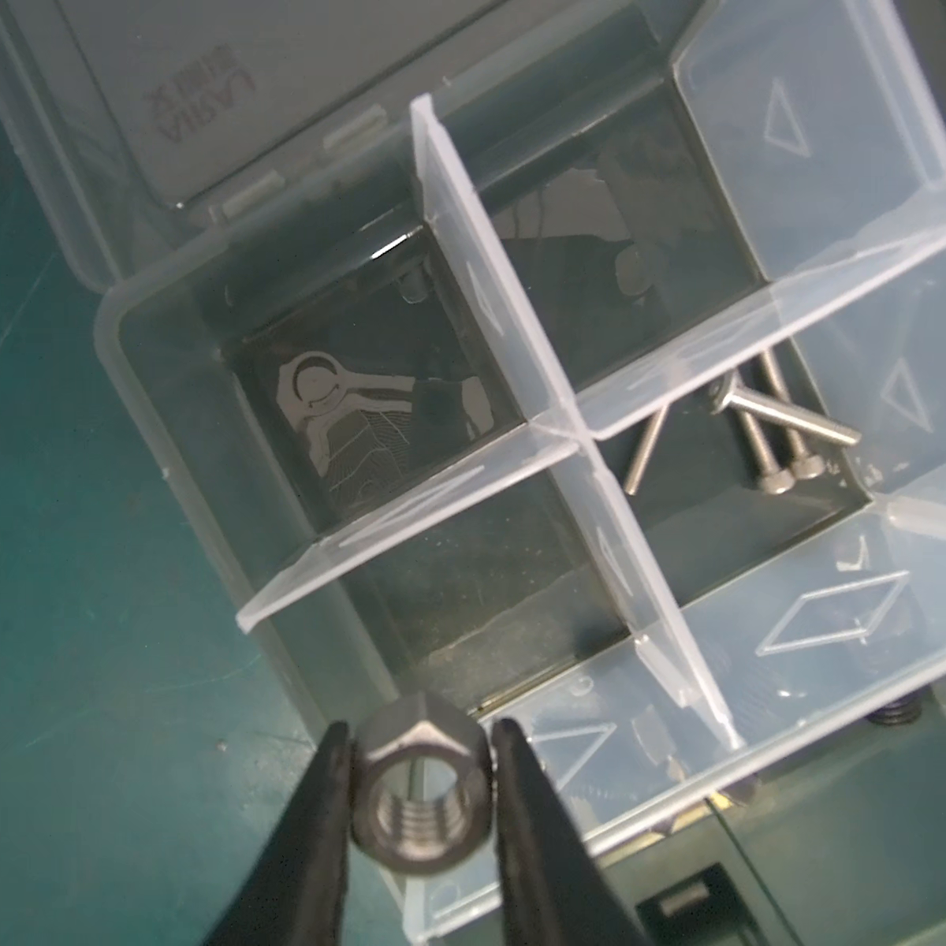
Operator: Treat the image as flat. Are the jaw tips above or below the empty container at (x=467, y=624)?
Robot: In the image, the jaw tips are below the empty container at (x=467, y=624).
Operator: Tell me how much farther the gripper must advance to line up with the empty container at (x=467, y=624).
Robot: Close to 5.5 centimeters.
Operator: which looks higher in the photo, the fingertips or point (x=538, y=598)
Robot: In the photo, point (x=538, y=598) appears higher than the fingertips.
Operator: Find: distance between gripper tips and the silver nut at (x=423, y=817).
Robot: approx 1.0 centimeters
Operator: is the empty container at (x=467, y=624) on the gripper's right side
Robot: Yes
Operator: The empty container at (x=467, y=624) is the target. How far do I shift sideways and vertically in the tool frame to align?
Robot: It's 1.5 centimeters to the right and 2.0 centimeters down in the gripper's frame.
